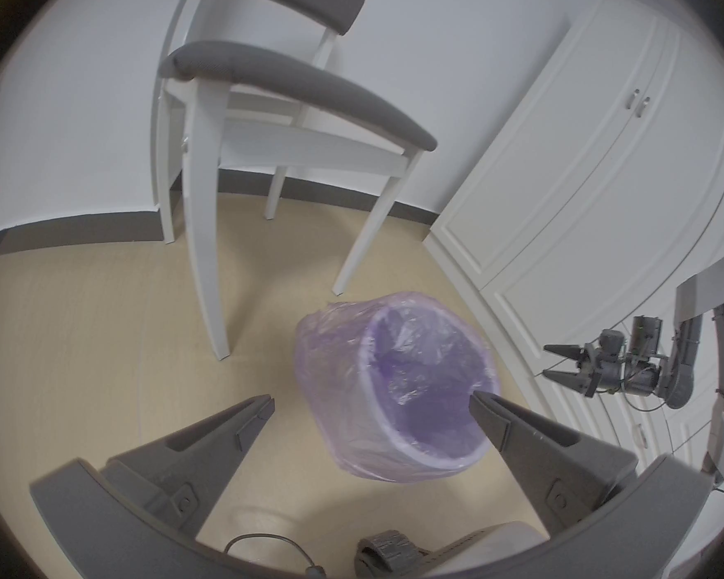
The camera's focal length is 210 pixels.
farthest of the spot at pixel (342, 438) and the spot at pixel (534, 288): The spot at pixel (534, 288).
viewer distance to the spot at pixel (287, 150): 172 millimetres.
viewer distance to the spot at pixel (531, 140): 554 millimetres.
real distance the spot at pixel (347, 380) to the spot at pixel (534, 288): 753 millimetres.
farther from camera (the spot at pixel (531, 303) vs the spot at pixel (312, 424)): The spot at pixel (531, 303).
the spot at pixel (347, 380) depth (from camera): 208 millimetres.
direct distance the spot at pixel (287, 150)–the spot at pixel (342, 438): 289 millimetres.
